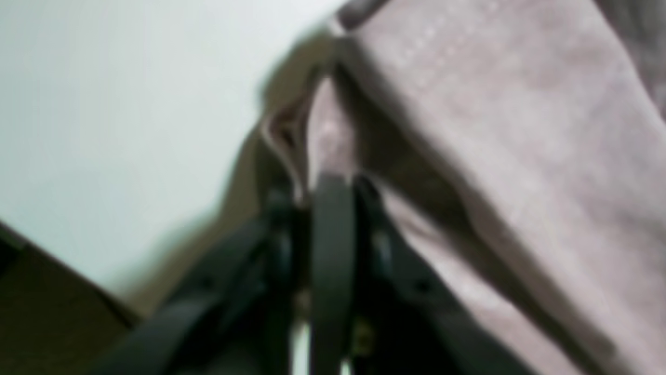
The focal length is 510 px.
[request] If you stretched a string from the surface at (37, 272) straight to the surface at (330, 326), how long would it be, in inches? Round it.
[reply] It's about 32in.
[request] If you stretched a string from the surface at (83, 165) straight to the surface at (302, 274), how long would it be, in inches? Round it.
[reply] It's about 2in.
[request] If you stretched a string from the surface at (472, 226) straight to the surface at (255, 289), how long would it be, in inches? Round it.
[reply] It's about 3in.
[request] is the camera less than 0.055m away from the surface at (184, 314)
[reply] no
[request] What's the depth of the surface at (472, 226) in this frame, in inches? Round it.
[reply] Depth: 5in.
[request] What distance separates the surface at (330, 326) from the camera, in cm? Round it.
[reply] Estimated at 10cm.
